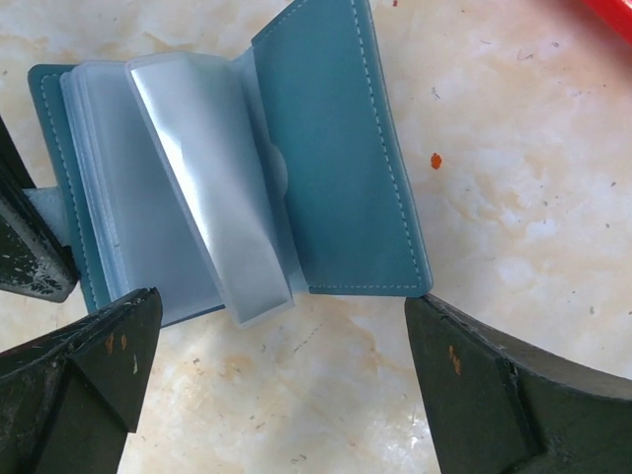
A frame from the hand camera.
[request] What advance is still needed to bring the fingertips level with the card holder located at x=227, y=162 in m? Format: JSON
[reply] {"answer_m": 0.034}
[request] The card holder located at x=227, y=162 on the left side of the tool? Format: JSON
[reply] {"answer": true}
